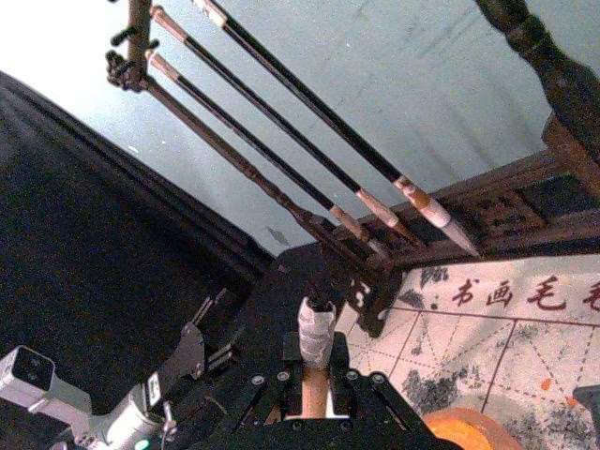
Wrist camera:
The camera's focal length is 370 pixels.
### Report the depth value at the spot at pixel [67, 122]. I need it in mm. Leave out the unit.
912

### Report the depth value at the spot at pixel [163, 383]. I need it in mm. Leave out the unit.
411

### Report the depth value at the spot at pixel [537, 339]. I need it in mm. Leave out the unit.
235

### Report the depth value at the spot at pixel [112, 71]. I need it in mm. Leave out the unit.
320

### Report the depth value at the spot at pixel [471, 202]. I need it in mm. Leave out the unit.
225

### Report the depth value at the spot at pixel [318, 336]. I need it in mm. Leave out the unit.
144

